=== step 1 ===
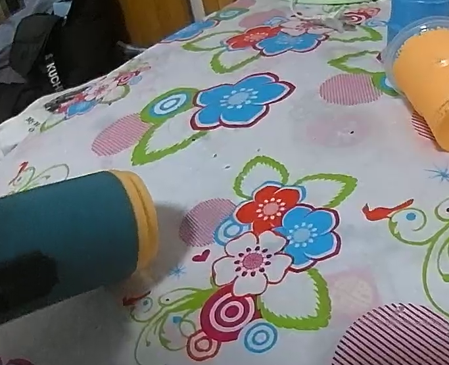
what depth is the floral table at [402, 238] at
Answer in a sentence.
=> The distance between the lens and the floral table at [402, 238] is 19.8 cm.
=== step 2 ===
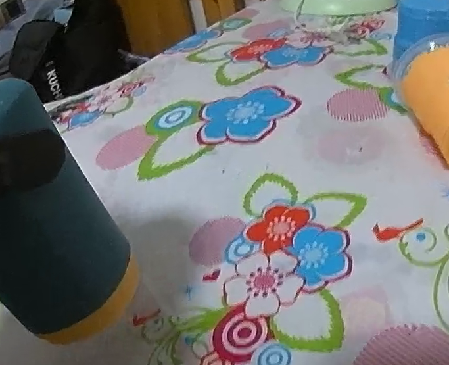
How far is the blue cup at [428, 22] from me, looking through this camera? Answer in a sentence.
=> From the lens, the blue cup at [428, 22] is about 28.3 cm away.
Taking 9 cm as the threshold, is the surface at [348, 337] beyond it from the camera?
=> Yes
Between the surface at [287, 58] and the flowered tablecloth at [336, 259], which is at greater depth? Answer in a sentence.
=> Between the surface at [287, 58] and the flowered tablecloth at [336, 259], the one lying at greater depth is the surface at [287, 58].
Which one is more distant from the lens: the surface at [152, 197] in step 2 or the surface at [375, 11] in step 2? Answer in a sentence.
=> Of the surface at [152, 197] in step 2 and the surface at [375, 11] in step 2, the camera is farther from the surface at [375, 11] in step 2.
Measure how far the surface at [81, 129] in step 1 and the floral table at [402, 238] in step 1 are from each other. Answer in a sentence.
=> The actual distance between the surface at [81, 129] in step 1 and the floral table at [402, 238] in step 1 is close to 31.9 cm.
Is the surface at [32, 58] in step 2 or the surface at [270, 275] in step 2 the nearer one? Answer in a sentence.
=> Measured from the camera, the closer of the surface at [32, 58] in step 2 and the surface at [270, 275] in step 2 is the surface at [270, 275] in step 2.
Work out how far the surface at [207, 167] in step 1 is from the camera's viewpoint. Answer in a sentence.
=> Relative to the camera, the surface at [207, 167] in step 1 sits at a depth of 28.3 cm.
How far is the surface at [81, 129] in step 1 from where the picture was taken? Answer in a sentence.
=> In camera coordinates, the surface at [81, 129] in step 1 has a depth of 39.1 cm.
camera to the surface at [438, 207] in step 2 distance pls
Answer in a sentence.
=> Along the camera's viewing axis, the surface at [438, 207] in step 2 is 21.8 cm out.
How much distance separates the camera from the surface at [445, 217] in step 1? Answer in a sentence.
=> Measured from the camera, the surface at [445, 217] in step 1 is 20.2 cm away.
